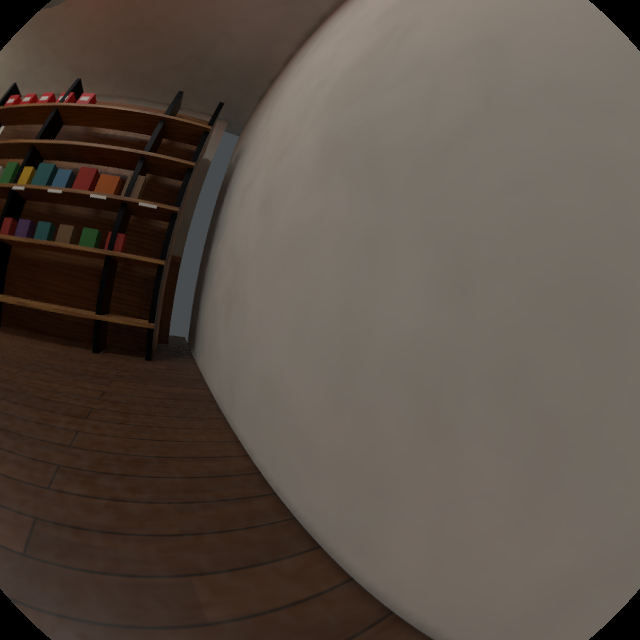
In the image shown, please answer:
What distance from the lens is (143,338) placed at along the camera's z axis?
83.96 inches

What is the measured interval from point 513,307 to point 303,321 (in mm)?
466

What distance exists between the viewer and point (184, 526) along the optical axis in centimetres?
38.5

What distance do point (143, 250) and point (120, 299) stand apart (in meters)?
0.553

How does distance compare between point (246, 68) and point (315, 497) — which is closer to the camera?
point (315, 497)

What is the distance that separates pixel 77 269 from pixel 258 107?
10.182 ft

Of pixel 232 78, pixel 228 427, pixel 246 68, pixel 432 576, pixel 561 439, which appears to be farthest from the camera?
pixel 232 78

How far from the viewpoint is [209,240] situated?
114.67 inches

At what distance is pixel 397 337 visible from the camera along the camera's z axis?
1.223 ft

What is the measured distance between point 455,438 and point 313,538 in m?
0.457

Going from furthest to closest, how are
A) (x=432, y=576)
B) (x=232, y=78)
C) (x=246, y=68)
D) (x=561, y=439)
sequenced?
(x=232, y=78) → (x=246, y=68) → (x=432, y=576) → (x=561, y=439)

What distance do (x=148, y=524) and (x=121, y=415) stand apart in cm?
66.2

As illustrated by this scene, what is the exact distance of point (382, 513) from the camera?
0.322m

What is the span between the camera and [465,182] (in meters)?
0.289

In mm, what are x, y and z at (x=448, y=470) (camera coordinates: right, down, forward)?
(168, 196, 258)

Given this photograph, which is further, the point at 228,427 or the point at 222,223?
the point at 222,223

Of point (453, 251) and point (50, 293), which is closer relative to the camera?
point (453, 251)

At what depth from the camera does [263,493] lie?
0.606 m

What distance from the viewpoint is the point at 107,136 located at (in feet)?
5.177

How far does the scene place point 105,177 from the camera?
144.6 cm

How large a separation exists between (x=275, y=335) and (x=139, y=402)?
90.1 cm

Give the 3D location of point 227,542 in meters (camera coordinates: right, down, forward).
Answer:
(-0.206, 0.496, 0.378)

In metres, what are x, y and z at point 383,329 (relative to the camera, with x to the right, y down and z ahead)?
(0.103, 0.015, 0.399)
